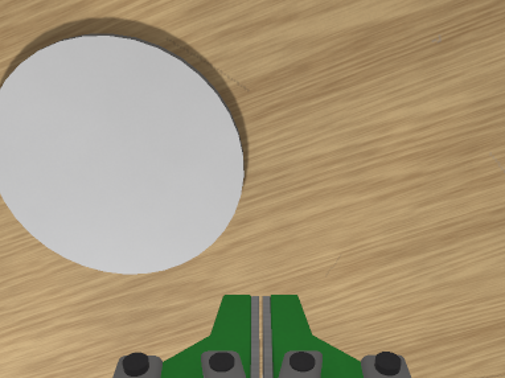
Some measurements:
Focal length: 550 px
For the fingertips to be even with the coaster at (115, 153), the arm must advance 8.6 centimeters.
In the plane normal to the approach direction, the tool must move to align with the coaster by 5.0 centimeters to the left and 0.4 centimeters up.
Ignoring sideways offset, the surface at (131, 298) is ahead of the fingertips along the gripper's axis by 8.9 centimeters.
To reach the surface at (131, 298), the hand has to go left.
